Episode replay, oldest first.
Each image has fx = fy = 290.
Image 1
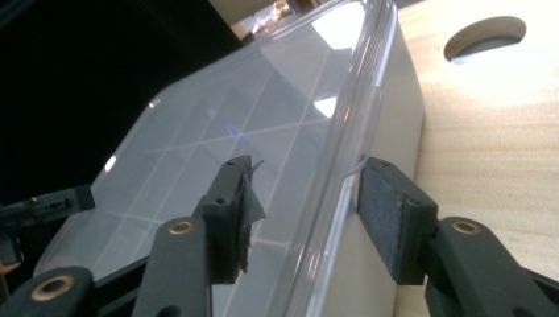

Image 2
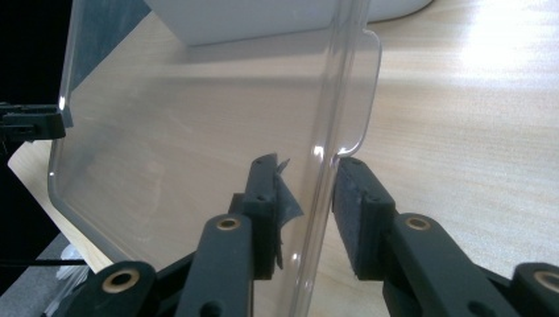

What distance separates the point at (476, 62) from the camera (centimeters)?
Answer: roughly 16.0 cm
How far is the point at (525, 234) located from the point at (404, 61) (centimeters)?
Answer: roughly 12.0 cm
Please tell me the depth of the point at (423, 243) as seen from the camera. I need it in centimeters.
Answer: roughly 6.2 cm
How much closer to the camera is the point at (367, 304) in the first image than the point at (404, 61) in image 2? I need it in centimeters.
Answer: 7.9 cm
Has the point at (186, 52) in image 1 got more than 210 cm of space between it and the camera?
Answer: no
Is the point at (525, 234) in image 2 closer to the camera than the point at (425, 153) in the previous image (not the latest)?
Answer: yes
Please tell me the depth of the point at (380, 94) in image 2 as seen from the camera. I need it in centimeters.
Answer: roughly 18.0 cm
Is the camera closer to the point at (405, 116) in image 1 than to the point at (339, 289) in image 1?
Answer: no
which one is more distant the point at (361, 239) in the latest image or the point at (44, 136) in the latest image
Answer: the point at (44, 136) in the latest image
